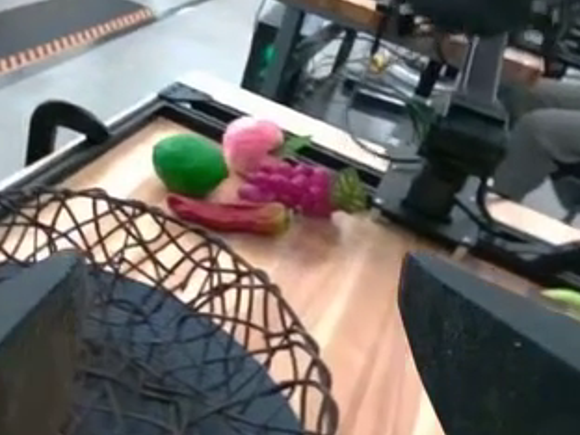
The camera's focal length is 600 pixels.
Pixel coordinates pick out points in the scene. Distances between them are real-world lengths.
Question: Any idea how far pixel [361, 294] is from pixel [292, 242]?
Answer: 0.092 m

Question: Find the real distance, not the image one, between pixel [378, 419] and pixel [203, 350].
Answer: 0.151 m

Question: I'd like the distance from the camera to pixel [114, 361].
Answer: 0.457 m

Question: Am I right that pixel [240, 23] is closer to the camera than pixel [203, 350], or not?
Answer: no

